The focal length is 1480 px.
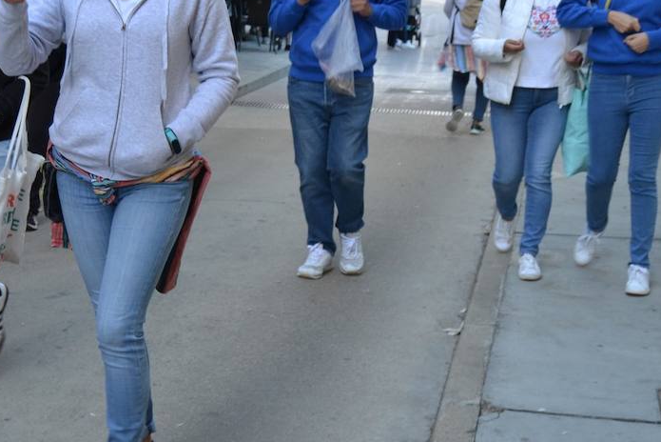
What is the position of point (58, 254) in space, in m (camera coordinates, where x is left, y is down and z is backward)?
(1.53, 0.19, -8.29)

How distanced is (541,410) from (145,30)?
2.25 meters

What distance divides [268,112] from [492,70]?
325 inches

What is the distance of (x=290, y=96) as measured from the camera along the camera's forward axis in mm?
7528

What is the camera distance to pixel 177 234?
4358 millimetres

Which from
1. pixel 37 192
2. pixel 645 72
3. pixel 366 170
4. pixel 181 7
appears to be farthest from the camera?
pixel 366 170

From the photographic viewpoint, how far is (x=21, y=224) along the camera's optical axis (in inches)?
208

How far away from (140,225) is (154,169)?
168 millimetres

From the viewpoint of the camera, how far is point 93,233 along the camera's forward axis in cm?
432

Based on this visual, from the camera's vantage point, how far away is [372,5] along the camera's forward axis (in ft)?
24.0

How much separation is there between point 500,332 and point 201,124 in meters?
2.76

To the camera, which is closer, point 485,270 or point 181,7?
point 181,7

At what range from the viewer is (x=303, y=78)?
24.3 ft

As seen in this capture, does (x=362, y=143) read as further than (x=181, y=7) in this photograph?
Yes

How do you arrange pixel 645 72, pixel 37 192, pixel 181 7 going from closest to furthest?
pixel 181 7 → pixel 645 72 → pixel 37 192

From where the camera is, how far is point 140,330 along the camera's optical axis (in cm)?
432

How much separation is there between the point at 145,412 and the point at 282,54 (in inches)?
729

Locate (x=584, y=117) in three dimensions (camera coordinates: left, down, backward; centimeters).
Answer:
(-128, -52, -758)

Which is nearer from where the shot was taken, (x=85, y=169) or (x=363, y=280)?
(x=85, y=169)

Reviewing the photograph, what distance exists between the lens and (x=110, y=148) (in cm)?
417

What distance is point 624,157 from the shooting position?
1247 cm

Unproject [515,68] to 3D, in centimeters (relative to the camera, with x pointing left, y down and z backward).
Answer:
(-93, -78, -758)

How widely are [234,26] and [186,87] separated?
66.3 feet
